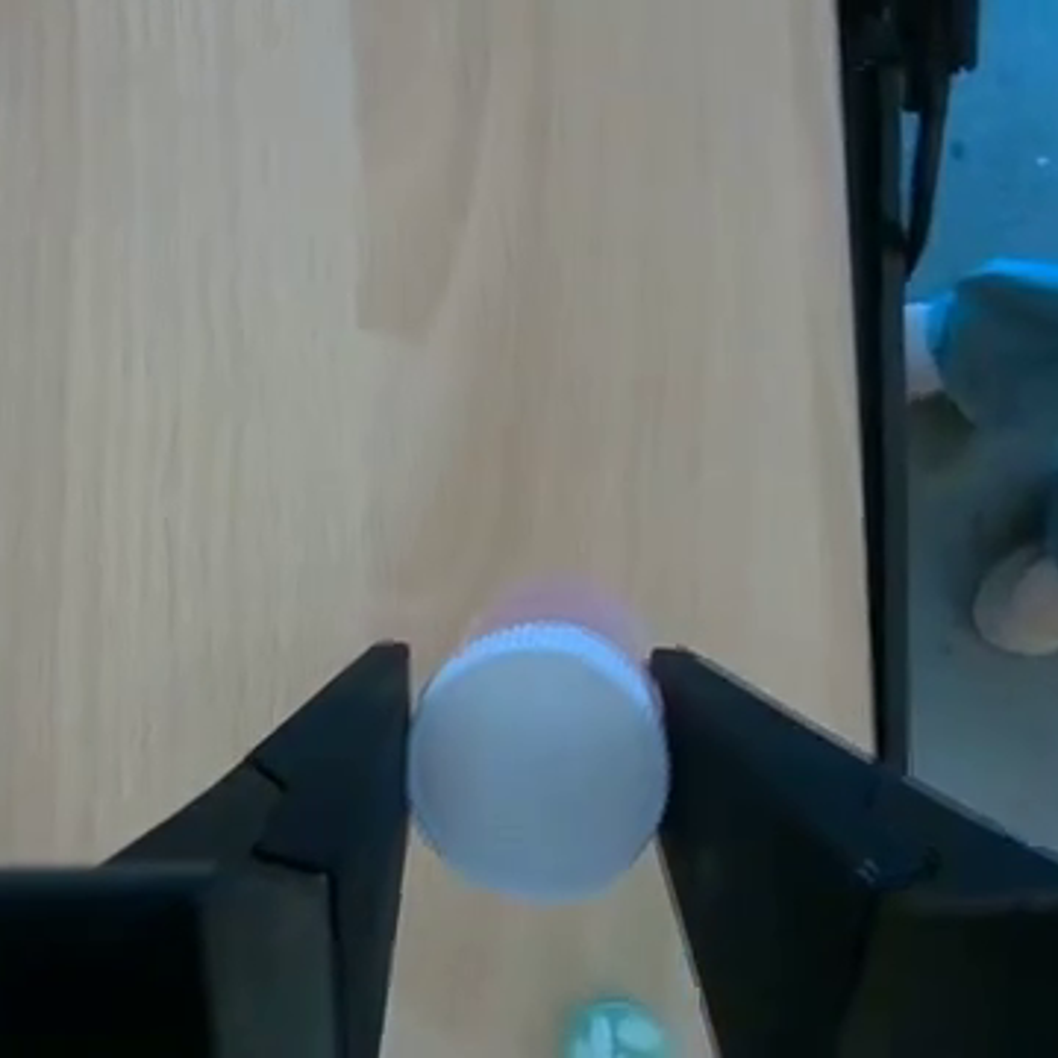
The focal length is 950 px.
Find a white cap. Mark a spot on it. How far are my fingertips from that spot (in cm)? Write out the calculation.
Where the fingertips would meet: pixel (537, 704), depth ≈ 11.0 cm
White cap: pixel (536, 739), depth ≈ 9.5 cm
Ahead = object depth - fingertip depth = 9.5 - 11.0 = -1.5 cm
Right of the fingertips ≈ -0.1 cm
Down from the fingertips ≈ 0.1 cm
Straight-line distance = sqrt(ahead^2 + right^2 + down^2) = sqrt((-1.5)^2 + (-0.1)^2 + 0.1^2) = 1.5 cm
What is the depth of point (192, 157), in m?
0.198
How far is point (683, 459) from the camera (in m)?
0.202
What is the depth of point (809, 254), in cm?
20.5
